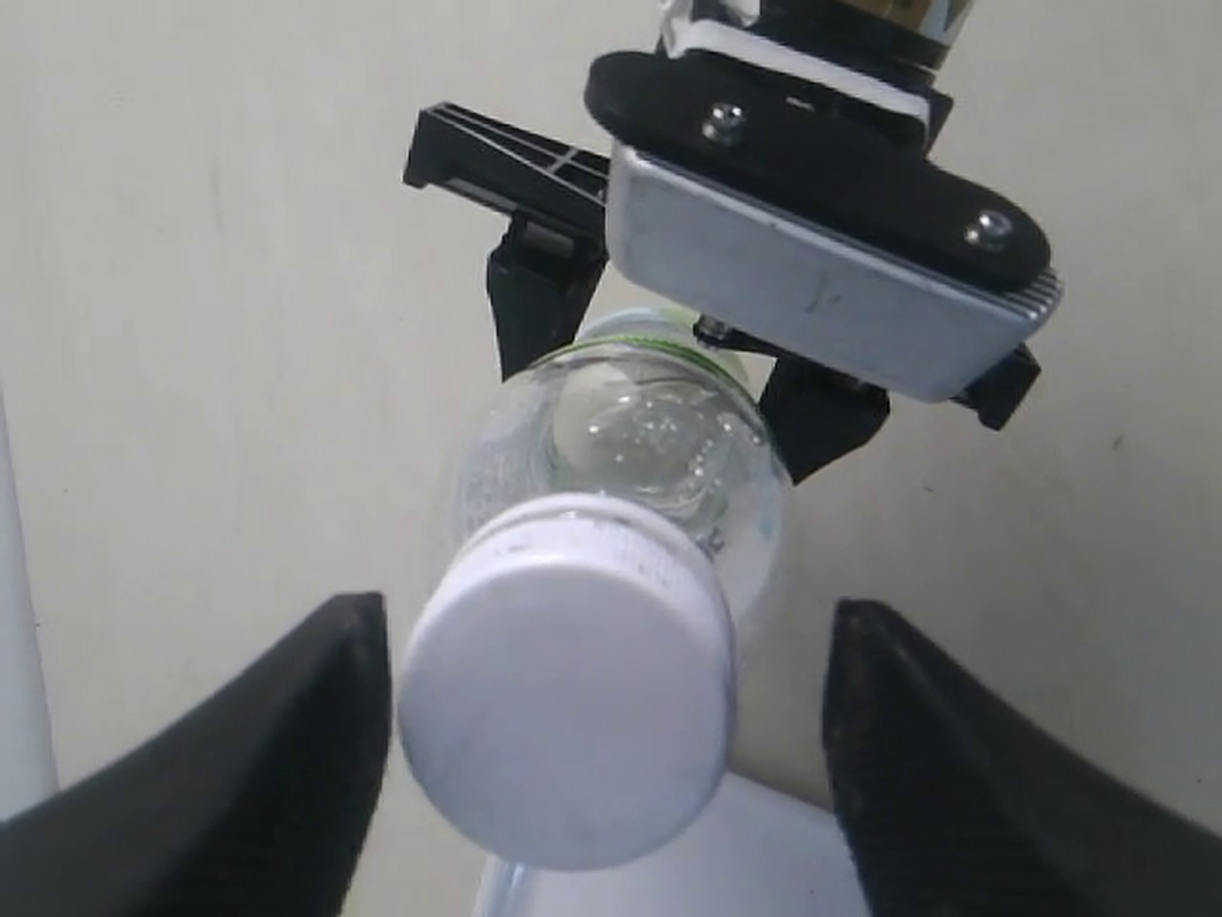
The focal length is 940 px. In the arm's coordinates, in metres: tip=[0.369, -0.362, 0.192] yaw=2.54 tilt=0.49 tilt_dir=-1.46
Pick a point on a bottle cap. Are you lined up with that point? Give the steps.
Bottle cap: pixel (568, 700)
Spot straight below the gripper: (620, 666)
Offset right in the image ~ -0.001 m
Offset up in the image ~ 0.001 m
Image right, in the arm's axes = (cos(yaw), sin(yaw)) = (cos(2.54), sin(2.54)) = (-0.824, 0.566)
Image up, in the arm's axes = (-sin(yaw), cos(yaw)) = (-0.566, -0.824)
Move = offset right * image right + offset up * image up = -0.001 * (-0.824, 0.566) + 0.001 * (-0.566, -0.824) = (0.000, -0.001) m
Target = tip + move = (0.369, -0.362) + (0.000, -0.001) = (0.369, -0.363) m
Length of the move = sqrt(0.000**2 + (-0.001)**2) = 0.001 m
Lined up (within 0.02 m)? 0.001 < 0.02, so yes
